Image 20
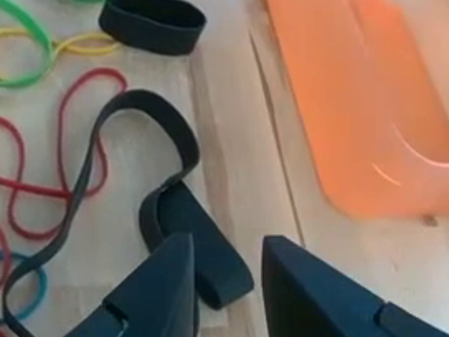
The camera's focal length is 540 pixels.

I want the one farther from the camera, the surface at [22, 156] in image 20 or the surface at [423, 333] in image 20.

That's the surface at [22, 156] in image 20.

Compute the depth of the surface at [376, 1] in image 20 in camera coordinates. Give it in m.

It's roughly 0.379 metres from the lens.

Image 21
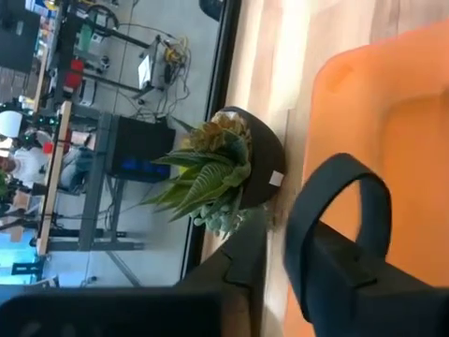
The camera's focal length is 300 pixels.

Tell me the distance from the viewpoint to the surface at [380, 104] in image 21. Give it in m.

Maybe 0.201 metres.

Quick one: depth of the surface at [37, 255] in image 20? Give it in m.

About 0.207 metres from the camera.

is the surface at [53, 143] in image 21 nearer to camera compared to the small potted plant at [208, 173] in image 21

No

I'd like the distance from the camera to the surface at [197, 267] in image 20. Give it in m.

The camera is 0.215 metres from the surface at [197, 267] in image 20.

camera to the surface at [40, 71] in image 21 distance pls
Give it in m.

The depth is 2.881 metres.

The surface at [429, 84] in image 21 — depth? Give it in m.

The depth is 0.175 metres.

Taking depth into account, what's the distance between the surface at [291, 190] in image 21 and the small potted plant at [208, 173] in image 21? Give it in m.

About 0.094 metres, straight-line.

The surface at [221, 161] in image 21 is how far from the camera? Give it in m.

Depth: 0.242 metres.

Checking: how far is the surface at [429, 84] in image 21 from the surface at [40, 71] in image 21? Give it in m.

Just about 3.336 metres.

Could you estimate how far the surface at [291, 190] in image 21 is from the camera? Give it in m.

0.285 metres from the camera.

